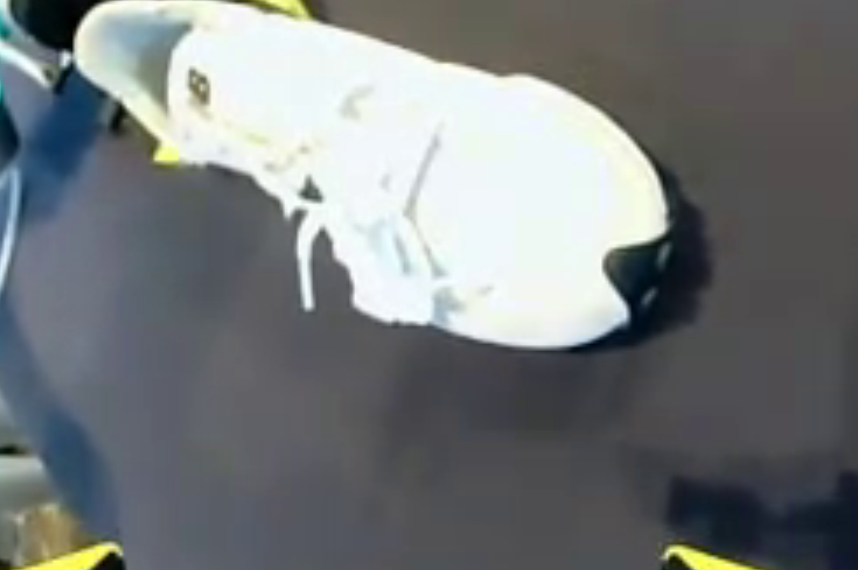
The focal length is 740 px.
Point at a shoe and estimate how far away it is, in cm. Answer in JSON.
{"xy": [492, 211], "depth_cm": 23.9}
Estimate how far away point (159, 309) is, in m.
0.472
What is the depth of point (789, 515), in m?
0.230
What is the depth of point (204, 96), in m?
0.291
